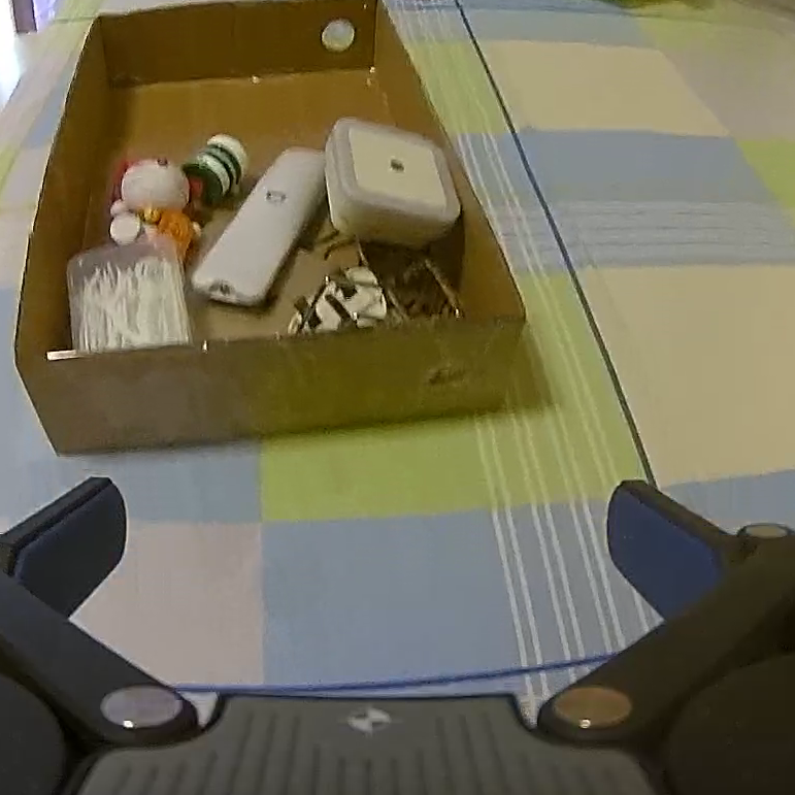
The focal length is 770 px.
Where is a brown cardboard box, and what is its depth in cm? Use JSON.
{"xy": [287, 383], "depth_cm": 31.4}
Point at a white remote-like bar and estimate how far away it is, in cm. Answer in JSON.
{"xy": [256, 230], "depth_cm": 40.8}
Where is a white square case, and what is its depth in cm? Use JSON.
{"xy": [390, 181], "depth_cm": 37.2}
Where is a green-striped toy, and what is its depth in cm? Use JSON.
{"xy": [220, 166], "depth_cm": 43.8}
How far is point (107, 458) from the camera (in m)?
0.33
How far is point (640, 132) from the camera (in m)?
0.53
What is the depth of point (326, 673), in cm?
26.4
